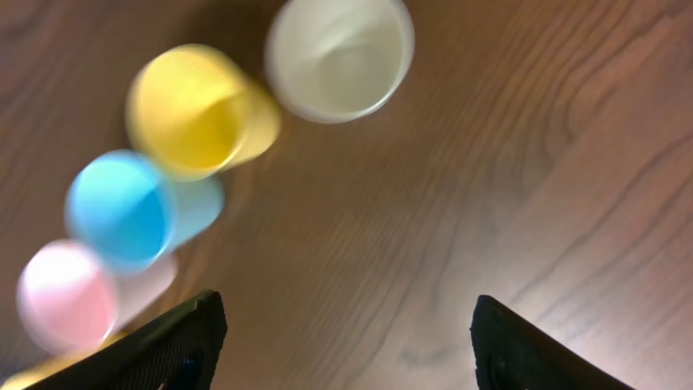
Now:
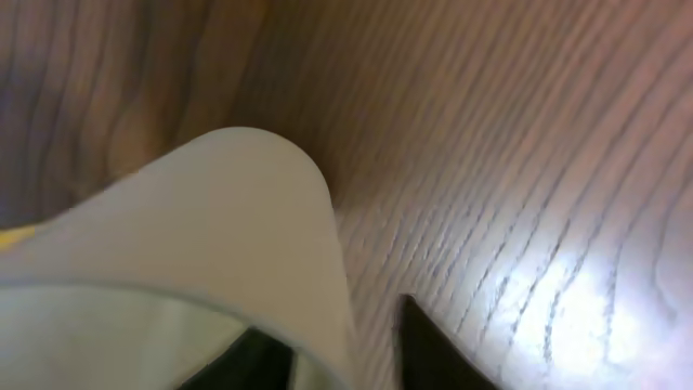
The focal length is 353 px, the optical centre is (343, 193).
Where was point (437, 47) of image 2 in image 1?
[455, 21]
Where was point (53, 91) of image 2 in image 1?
[258, 21]
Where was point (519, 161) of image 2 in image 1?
[487, 78]
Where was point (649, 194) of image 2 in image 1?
[544, 99]
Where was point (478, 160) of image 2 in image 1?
[468, 76]
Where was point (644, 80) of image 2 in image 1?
[543, 46]
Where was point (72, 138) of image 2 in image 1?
[261, 46]
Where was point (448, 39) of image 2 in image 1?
[460, 18]
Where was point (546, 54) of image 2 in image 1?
[503, 30]
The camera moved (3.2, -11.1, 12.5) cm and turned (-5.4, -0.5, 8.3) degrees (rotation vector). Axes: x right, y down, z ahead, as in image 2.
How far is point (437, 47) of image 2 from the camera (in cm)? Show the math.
Same point in image 1: (455, 21)
Lens distortion: small
Without the rotation = (455, 21) rotated by (5.4, 0.5, -8.3) degrees = (435, -39)
Parallax in y = -39 - 47 = -86 px
Pixels from centre = -39 - 193 = -232 px
Depth = (focal length * move down - pixels from centre * move ahead) / parallax = (353 * (-11.1) - (-232) * 12.5) / (-86) = (-3918.3 - (-2900)) / (-86) = -1018.3 / (-86) = 11.8 cm
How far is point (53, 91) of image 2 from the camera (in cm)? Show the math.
Same point in image 1: (258, 21)
Lens distortion: small
Without the rotation = (258, 21) rotated by (5.4, 0.5, -8.3) degrees = (229, -7)
Parallax in x = 229 - 53 = 176 px
Pixels from centre = 229 - 343 = -114 px
Depth = (focal length * move right - pixels from centre * move ahead) / parallax = (353 * 3.2 - (-114) * 12.5) / 176 = (1129.6 - (-1425)) / 176 = 2554.6 / 176 = 14.5 cm
